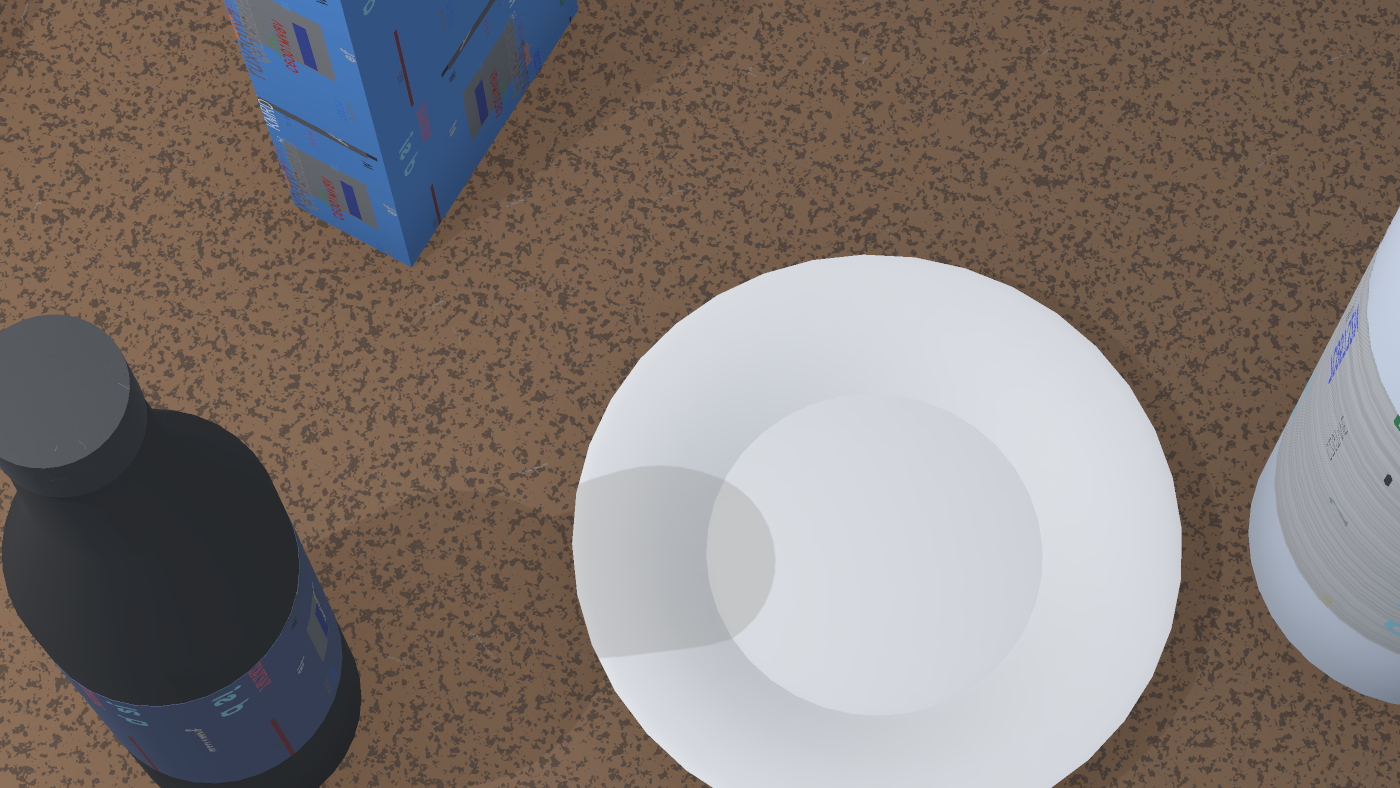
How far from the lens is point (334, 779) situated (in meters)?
0.75

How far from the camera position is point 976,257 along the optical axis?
801mm

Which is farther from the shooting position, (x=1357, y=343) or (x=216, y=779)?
(x=216, y=779)

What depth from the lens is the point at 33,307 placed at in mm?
799

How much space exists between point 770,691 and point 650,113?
0.17 m

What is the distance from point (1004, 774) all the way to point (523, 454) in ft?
0.50

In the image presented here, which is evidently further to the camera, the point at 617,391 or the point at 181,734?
the point at 617,391

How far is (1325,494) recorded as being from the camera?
68.6 cm

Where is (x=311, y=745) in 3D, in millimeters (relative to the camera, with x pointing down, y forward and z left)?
(85, 722, 94)

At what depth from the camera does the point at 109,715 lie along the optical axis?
66.5 centimetres

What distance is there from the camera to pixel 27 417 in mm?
542

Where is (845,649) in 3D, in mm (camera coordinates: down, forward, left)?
(65, 759, -37)

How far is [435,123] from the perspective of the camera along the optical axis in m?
0.76

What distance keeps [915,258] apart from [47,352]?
0.29 meters

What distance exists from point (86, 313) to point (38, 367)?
257mm

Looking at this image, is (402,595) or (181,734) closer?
(181,734)

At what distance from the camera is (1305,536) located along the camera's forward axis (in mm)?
712
